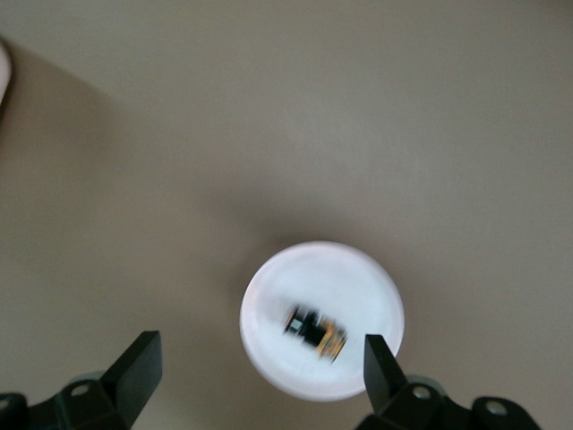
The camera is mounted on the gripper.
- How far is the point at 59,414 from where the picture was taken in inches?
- The image puts the point at 59,414 at a depth of 3.8 in.
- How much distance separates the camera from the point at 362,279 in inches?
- Along the camera's viewing axis, the point at 362,279 is 15.5 in out.
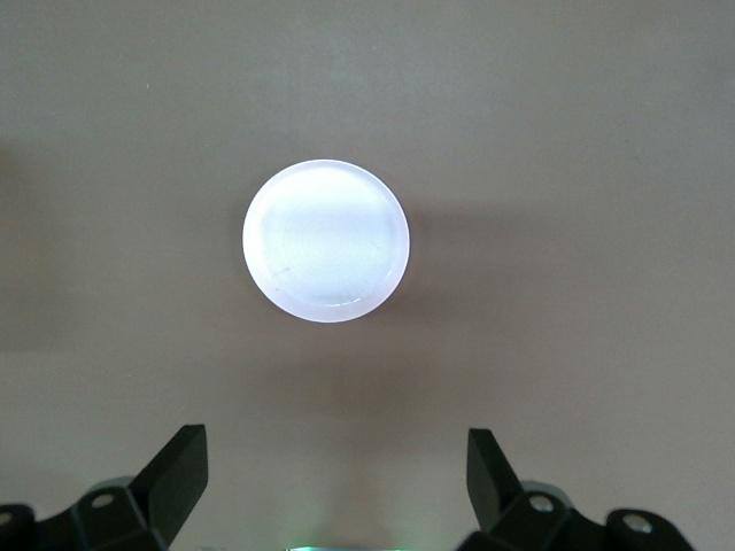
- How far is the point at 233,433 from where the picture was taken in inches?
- The image puts the point at 233,433 at a depth of 23.0 in.
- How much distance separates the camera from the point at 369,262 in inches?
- Along the camera's viewing axis, the point at 369,262 is 20.1 in out.
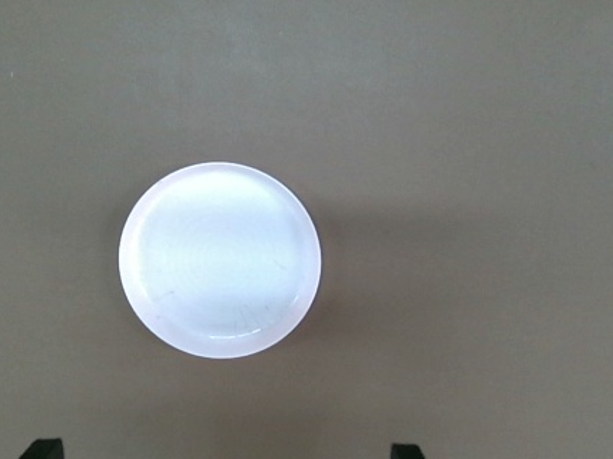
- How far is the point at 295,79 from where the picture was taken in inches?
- The image puts the point at 295,79 at a depth of 19.4 in.
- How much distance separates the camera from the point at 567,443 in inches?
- Along the camera's viewing axis, the point at 567,443 is 22.5 in out.
